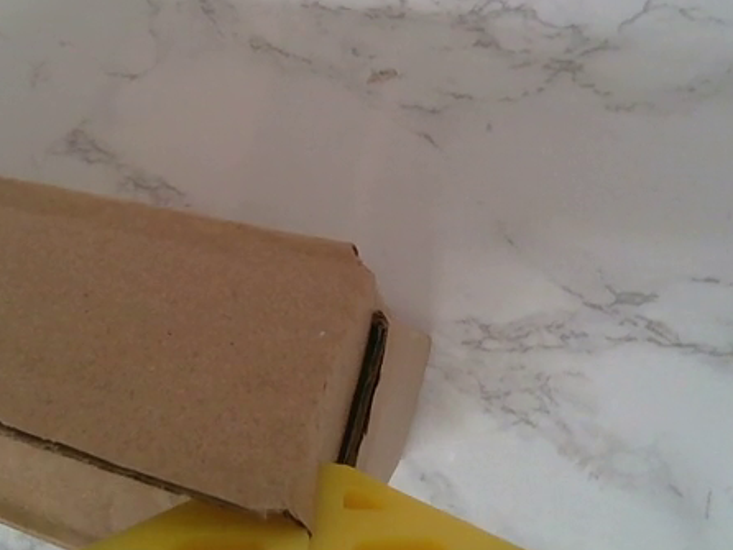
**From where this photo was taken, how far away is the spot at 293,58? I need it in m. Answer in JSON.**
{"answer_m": 0.276}

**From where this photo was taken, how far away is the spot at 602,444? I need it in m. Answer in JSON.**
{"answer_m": 0.249}

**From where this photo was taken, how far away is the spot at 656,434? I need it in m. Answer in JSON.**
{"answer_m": 0.247}

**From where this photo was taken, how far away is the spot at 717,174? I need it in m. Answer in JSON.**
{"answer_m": 0.249}

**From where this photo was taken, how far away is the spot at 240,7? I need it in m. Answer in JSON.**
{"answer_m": 0.281}

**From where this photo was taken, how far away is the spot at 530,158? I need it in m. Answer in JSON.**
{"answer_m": 0.259}

